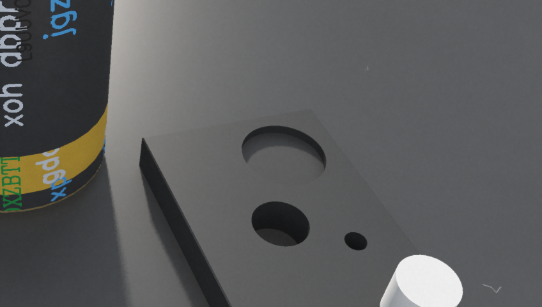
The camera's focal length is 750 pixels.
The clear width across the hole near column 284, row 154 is 36 mm.
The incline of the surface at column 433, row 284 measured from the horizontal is 0 deg.
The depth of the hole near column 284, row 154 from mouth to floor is 4 mm.
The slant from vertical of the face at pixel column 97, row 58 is 0 deg.
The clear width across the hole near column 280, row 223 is 22 mm.
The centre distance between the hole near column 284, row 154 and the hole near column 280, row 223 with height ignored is 39 mm.
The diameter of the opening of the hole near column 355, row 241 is 9 mm.
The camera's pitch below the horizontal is 41 deg.
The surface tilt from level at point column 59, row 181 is 90 deg.
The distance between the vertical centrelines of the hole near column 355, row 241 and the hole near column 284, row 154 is 50 mm.
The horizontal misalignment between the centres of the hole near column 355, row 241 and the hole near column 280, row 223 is 29 mm.
